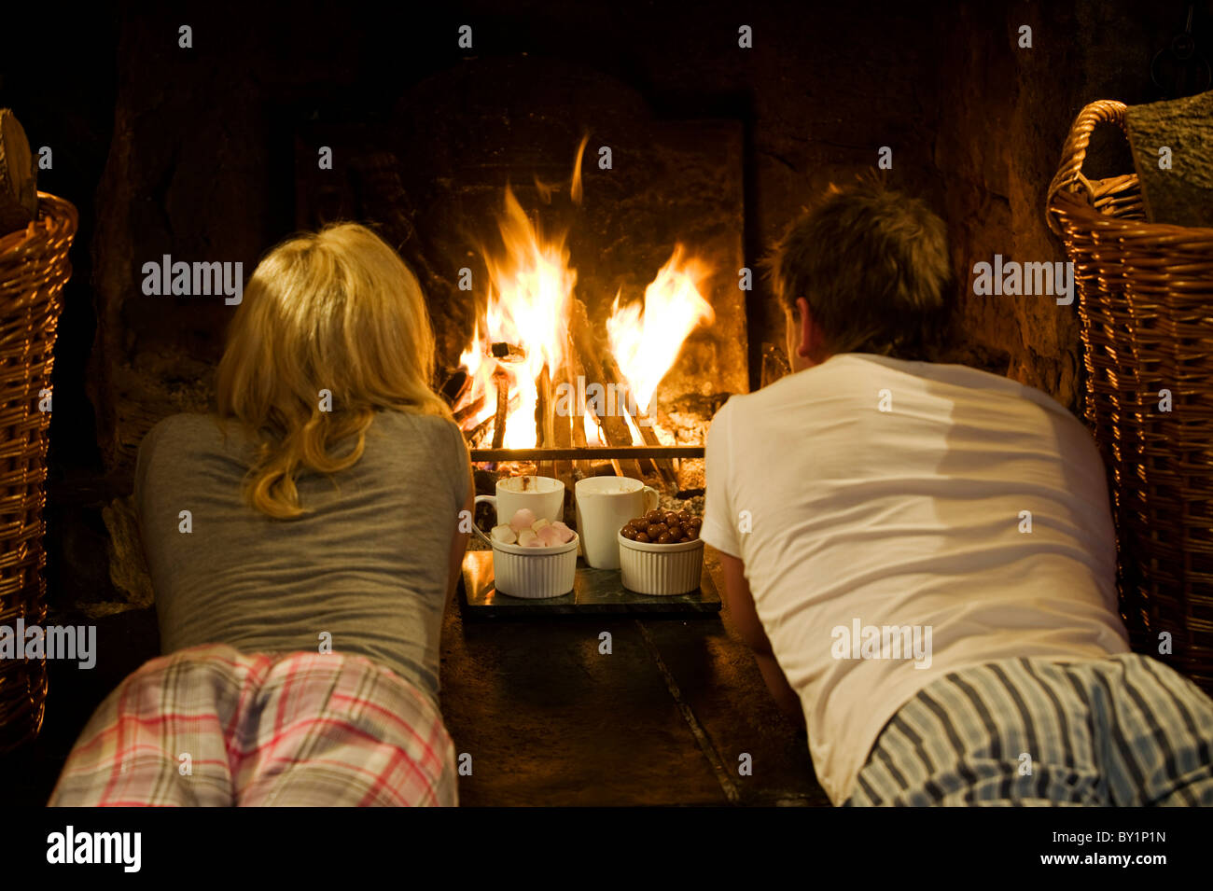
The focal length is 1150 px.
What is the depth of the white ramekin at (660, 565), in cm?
223.8
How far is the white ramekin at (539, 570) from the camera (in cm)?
222.9
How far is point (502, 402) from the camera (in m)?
2.97
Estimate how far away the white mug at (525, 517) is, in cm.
231.8
